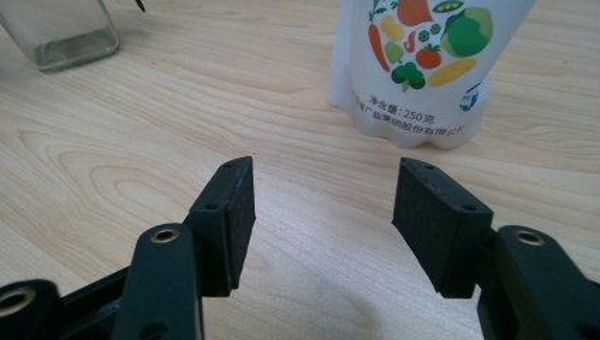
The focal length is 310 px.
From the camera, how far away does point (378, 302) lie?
0.125 m

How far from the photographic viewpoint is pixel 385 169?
17.3cm

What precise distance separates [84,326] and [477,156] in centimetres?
19.0

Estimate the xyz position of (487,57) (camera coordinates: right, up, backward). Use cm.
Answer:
(7.8, 4.7, -12.7)

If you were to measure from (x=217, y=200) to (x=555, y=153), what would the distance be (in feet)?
0.646

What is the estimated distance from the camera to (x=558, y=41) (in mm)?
262

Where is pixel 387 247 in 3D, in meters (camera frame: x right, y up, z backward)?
(0.040, -0.036, -0.141)

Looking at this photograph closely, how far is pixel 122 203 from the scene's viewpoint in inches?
6.47

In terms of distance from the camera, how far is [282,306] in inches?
4.94

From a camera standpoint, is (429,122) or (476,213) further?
(429,122)

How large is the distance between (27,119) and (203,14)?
7.67 inches

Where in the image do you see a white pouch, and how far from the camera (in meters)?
(425, 70), 0.140 meters

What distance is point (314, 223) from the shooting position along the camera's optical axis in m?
0.151

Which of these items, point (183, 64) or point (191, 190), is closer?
point (191, 190)

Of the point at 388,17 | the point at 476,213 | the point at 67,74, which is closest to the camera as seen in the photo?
the point at 476,213

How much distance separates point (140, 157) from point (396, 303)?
16.2 centimetres

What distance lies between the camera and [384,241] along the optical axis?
143 mm

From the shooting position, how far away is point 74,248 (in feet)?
0.483
